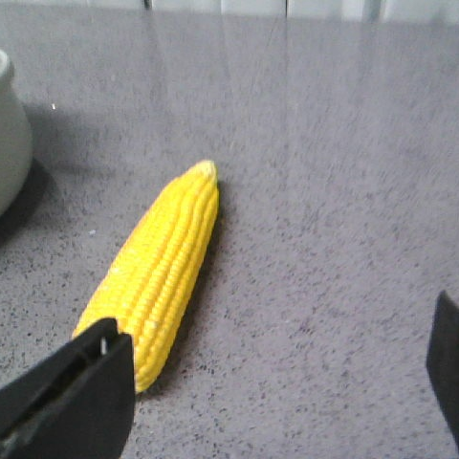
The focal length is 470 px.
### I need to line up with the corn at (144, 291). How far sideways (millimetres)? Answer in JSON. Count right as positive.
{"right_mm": -71}

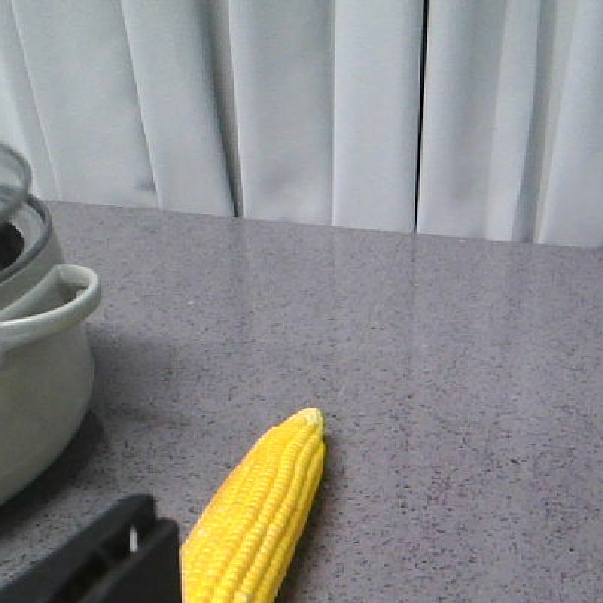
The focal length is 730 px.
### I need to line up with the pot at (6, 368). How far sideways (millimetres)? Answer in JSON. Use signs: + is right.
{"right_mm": -194}

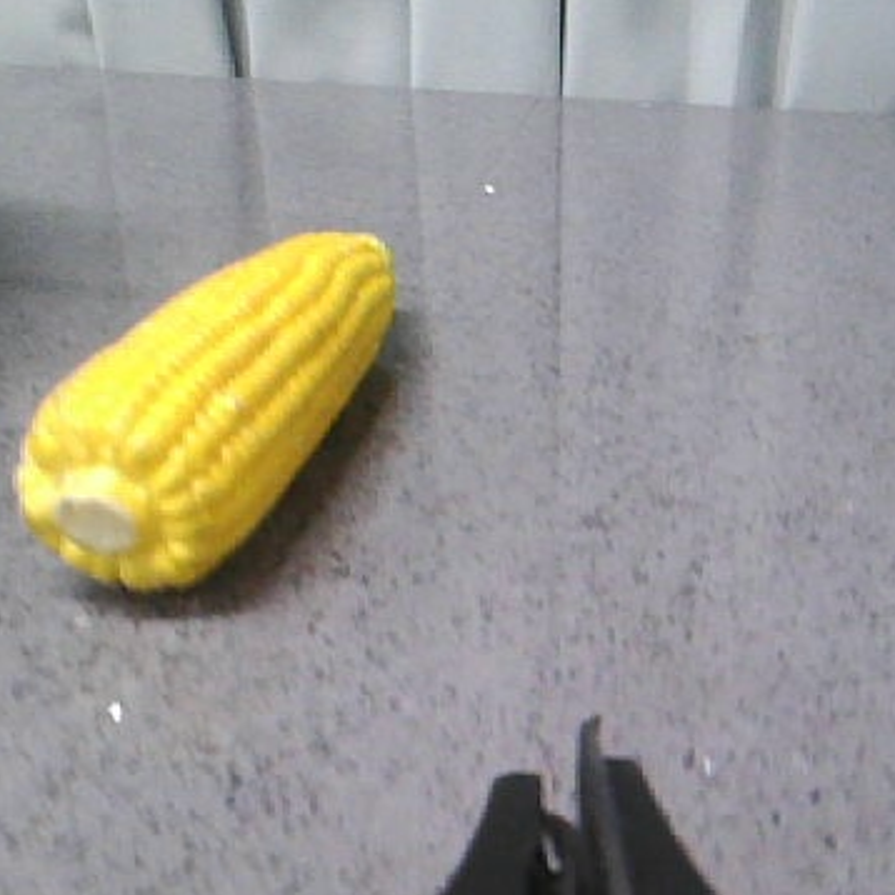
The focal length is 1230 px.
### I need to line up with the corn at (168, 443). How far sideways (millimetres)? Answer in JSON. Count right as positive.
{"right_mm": -82}

